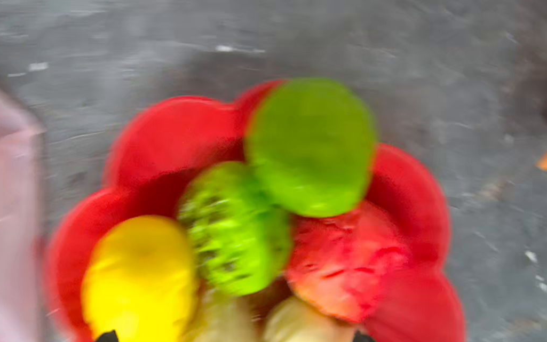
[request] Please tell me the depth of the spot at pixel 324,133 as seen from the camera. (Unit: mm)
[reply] 176
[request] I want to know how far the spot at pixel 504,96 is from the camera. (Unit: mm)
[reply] 295
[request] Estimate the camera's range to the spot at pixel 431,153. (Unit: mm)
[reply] 289
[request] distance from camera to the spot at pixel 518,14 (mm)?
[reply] 293
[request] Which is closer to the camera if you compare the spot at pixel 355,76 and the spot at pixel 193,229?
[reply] spot at pixel 193,229
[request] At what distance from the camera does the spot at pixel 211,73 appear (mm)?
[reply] 262
